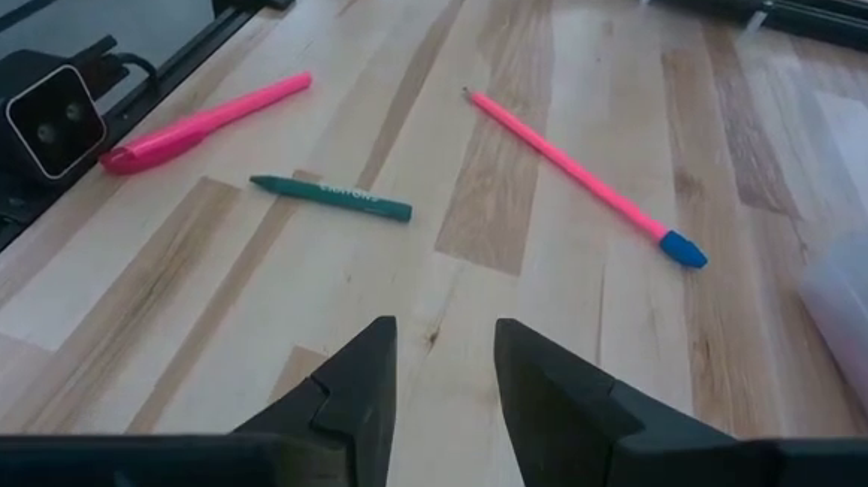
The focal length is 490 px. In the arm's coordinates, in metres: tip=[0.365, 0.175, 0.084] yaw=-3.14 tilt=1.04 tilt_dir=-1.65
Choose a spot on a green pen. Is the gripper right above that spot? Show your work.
Green pen: at (345, 197)
Spot straight below the gripper: (390, 460)
Error right in the image ~ -0.028 m
Error up in the image ~ 0.132 m
Image right, in the arm's axes = (cos(yaw), sin(yaw)) = (cos(-3.14), sin(-3.14)) = (-1.000, -0.002)
Image up, in the arm's axes = (-sin(yaw), cos(yaw)) = (0.002, -1.000)
Move = error right * image right + error up * image up = -0.028 * (-1.000, -0.002) + 0.132 * (0.002, -1.000) = (0.028, -0.132) m
Goal = tip + move = (0.365, 0.175) + (0.028, -0.132) = (0.393, 0.043) m
Distance to move = sqrt(0.028**2 + (-0.132)**2) = 0.135 m
Lined up (within 0.02 m)? 0.135 >= 0.02, so no
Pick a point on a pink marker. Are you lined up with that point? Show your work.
Pink marker: at (156, 147)
Spot straight below the gripper: (390, 460)
Error right in the image ~ -0.131 m
Error up in the image ~ 0.152 m
Image right, in the arm's axes = (cos(yaw), sin(yaw)) = (cos(-3.14), sin(-3.14)) = (-1.000, -0.002)
Image up, in the arm's axes = (-sin(yaw), cos(yaw)) = (0.002, -1.000)
Move = error right * image right + error up * image up = -0.131 * (-1.000, -0.002) + 0.152 * (0.002, -1.000) = (0.131, -0.152) m
Goal = tip + move = (0.365, 0.175) + (0.131, -0.152) = (0.496, 0.023) m
Distance to move = sqrt(0.131**2 + (-0.152)**2) = 0.201 m
Lined up (within 0.02 m)? 0.201 >= 0.02, so no
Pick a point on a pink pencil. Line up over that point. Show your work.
Pink pencil: at (677, 247)
Spot straight below the gripper: (390, 460)
Error right in the image ~ 0.158 m
Error up in the image ~ 0.117 m
Image right, in the arm's axes = (cos(yaw), sin(yaw)) = (cos(-3.14), sin(-3.14)) = (-1.000, -0.002)
Image up, in the arm's axes = (-sin(yaw), cos(yaw)) = (0.002, -1.000)
Move = error right * image right + error up * image up = 0.158 * (-1.000, -0.002) + 0.117 * (0.002, -1.000) = (-0.158, -0.117) m
Goal = tip + move = (0.365, 0.175) + (-0.158, -0.117) = (0.207, 0.058) m
Distance to move = sqrt((-0.158)**2 + (-0.117)**2) = 0.197 m
Lined up already (within 0.02 m)? 0.197 >= 0.02, so no
